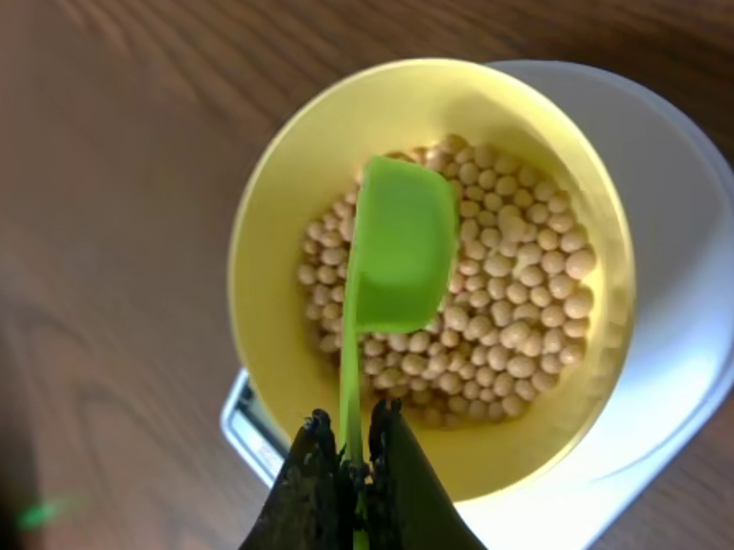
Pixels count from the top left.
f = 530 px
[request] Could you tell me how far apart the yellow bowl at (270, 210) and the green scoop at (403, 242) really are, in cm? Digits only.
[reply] 7.3
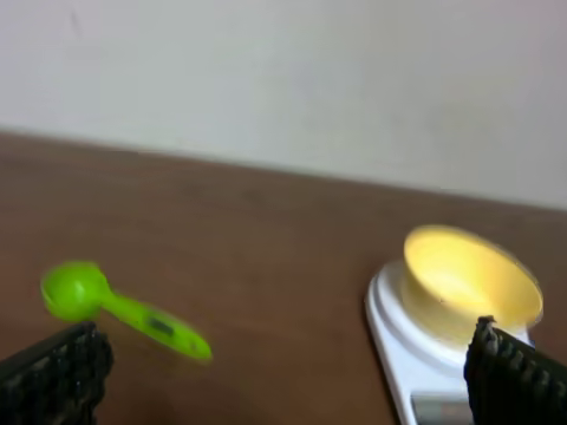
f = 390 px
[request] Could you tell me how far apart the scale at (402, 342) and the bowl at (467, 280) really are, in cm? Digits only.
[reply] 11.1
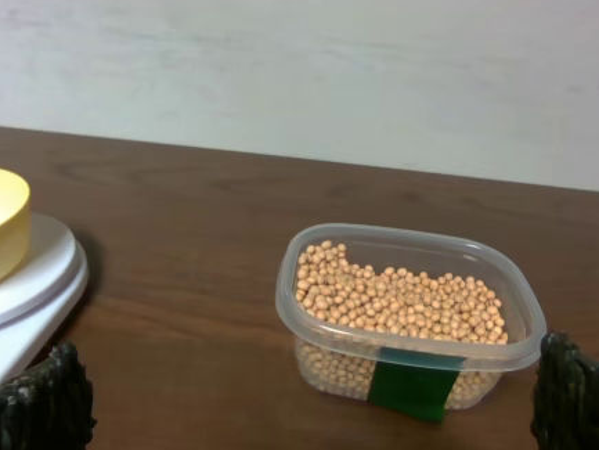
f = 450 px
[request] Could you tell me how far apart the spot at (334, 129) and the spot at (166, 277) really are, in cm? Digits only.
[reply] 30.6
